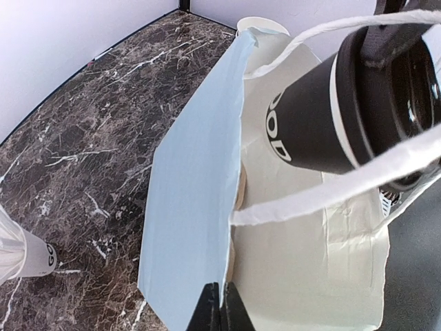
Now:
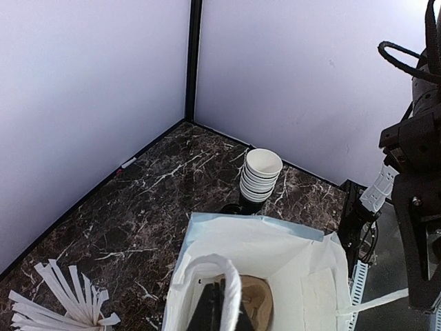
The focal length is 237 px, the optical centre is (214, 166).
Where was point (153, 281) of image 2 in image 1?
[106, 192]
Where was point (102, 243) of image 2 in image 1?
[55, 145]
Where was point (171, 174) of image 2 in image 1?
[150, 62]
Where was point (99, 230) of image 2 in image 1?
[55, 131]
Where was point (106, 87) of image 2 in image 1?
out of view
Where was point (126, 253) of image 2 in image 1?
[80, 156]
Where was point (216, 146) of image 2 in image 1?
[211, 33]
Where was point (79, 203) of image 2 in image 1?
[40, 104]
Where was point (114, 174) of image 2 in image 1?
[83, 68]
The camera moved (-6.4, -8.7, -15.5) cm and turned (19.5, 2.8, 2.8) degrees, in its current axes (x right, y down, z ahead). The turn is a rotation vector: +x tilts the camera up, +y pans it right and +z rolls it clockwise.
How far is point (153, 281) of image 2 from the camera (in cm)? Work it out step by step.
In image 1: (106, 192)
Lens distortion: too large to triangulate
Depth ≈ 50.3 cm
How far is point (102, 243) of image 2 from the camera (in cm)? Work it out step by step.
In image 1: (55, 145)
Lens distortion: too large to triangulate
Depth ≈ 55.5 cm
